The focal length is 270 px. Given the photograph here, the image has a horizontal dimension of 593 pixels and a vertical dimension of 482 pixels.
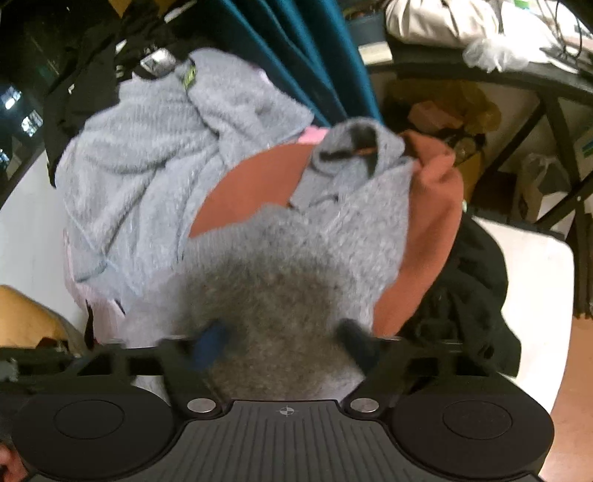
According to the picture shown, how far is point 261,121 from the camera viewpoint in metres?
0.292

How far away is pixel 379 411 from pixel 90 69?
466 millimetres

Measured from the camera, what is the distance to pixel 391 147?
201mm

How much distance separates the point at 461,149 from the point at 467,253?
0.497 metres

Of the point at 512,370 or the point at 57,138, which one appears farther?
the point at 57,138

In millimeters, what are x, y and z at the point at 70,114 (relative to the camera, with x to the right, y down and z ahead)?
(-273, -192, 247)

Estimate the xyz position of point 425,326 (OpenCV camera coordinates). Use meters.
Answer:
(0.097, 0.043, 0.170)

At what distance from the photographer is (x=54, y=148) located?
260mm

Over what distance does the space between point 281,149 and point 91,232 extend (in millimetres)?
226

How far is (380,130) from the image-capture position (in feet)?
0.641

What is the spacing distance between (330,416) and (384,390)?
0.016 metres

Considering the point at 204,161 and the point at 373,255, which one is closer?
the point at 373,255

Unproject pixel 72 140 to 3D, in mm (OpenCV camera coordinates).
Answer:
(-276, -161, 266)

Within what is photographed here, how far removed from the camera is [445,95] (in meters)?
0.620

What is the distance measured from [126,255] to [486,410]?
0.319m

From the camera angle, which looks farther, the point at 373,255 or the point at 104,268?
the point at 104,268

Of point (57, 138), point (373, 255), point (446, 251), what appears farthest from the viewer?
point (57, 138)

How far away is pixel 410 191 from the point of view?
20.9 centimetres

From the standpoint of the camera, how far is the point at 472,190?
675mm

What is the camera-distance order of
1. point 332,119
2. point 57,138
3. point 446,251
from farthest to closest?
point 332,119, point 57,138, point 446,251

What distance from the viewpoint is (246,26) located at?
0.263 meters

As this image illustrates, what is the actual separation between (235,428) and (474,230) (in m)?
0.298

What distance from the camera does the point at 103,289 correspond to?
0.989 feet
